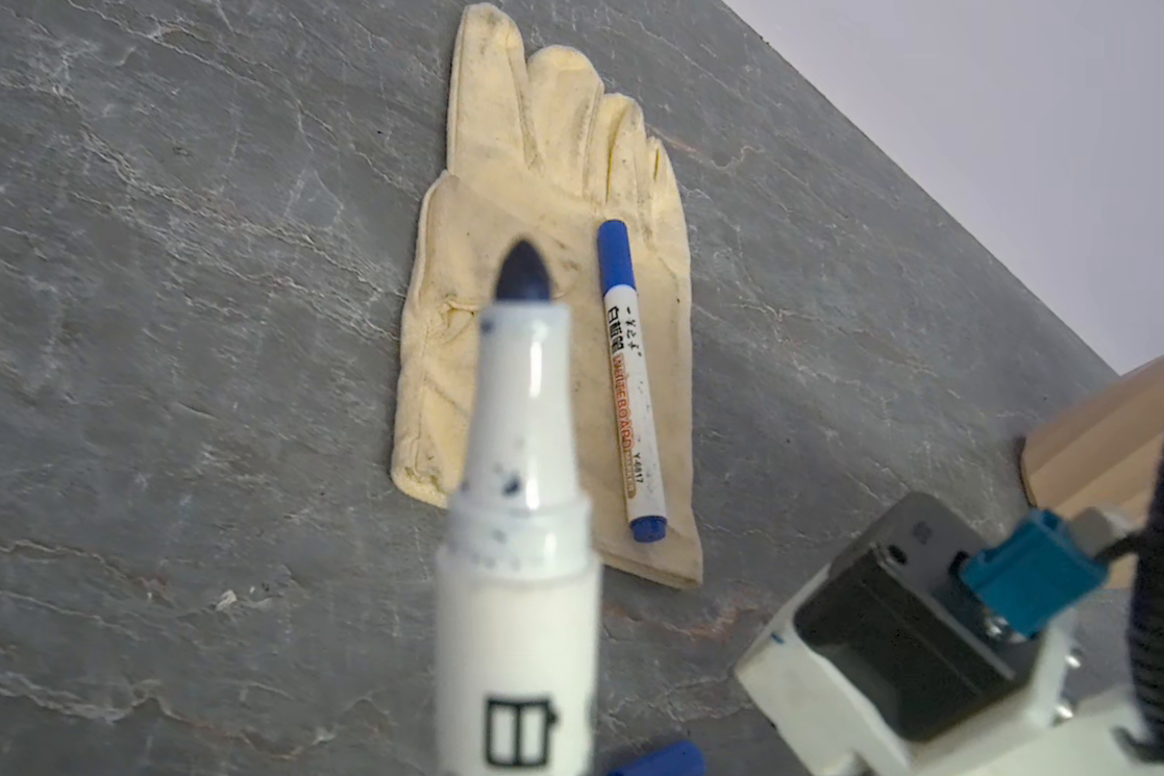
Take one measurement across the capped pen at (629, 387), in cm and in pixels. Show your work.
Real size: about 13.7 cm
Endpoints: (606, 221), (651, 543)
Size in pixels = sqrt((651 - 606)^2 + (543 - 221)^2) = 325 px
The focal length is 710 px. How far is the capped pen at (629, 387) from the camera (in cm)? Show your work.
Depth = focal length * real size / size in pixels = 710 * 13.7 / 325 = 29.9 cm
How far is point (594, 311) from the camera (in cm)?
30.2
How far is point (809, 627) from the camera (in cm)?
13.5
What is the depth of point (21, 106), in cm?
21.6
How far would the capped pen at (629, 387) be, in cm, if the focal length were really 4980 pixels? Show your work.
Depth = focal length * real size / size in pixels = 4980 * 13.7 / 325 = 209.9 cm
